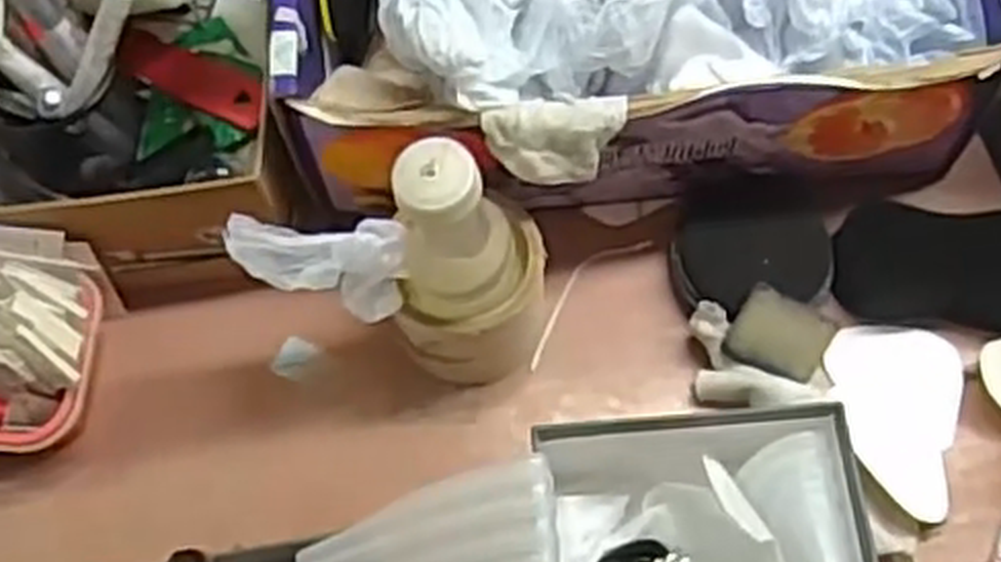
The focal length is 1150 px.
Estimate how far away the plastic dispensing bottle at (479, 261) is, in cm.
59.9
